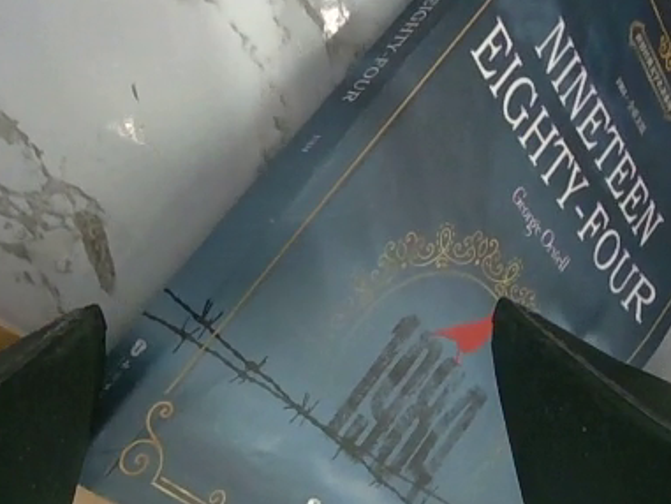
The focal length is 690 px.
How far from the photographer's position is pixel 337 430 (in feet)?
0.57

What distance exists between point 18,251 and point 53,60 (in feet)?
0.13

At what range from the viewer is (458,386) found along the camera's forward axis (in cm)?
19.7

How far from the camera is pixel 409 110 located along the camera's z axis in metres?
0.16

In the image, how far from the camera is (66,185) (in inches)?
5.55

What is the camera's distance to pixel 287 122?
0.552ft

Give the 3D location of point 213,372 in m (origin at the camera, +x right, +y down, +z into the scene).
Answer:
(-0.026, 0.026, 0.148)

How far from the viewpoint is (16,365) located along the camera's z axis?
102mm

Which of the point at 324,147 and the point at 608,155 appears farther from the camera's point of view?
the point at 608,155

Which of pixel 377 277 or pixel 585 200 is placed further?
pixel 585 200

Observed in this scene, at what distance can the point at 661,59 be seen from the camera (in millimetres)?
219

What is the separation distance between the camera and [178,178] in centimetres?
15.6

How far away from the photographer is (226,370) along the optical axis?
0.493ft

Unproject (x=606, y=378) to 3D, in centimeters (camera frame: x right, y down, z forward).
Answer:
(3.8, 1.8, 10.0)

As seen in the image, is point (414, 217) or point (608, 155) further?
point (608, 155)

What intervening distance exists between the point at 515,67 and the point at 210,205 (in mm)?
87

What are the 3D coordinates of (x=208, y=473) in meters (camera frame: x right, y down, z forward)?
(-0.028, 0.049, 0.153)

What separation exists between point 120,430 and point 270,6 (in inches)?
3.88

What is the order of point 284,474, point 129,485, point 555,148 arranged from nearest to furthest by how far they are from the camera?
point 129,485 → point 284,474 → point 555,148

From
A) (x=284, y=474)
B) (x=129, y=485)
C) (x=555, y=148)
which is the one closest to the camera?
(x=129, y=485)

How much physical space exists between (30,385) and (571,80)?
161 mm

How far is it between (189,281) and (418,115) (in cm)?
6.7

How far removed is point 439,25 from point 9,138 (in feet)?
0.33
